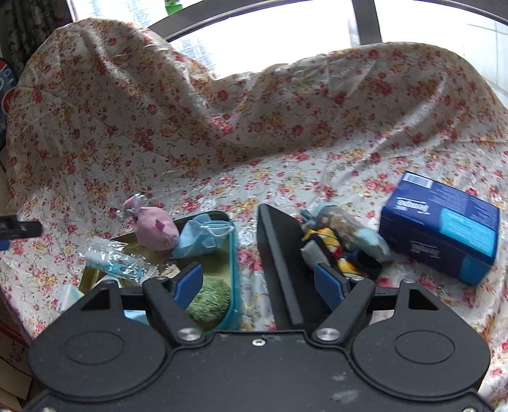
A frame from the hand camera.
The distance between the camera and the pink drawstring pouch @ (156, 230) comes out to 30.0 cm.
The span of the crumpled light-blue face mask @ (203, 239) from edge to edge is 5.2 cm.
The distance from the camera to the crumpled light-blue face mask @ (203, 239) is 30.3 cm.
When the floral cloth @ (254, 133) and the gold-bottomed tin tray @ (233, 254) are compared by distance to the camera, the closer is the gold-bottomed tin tray.
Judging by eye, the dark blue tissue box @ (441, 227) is 19.3 cm from the camera.
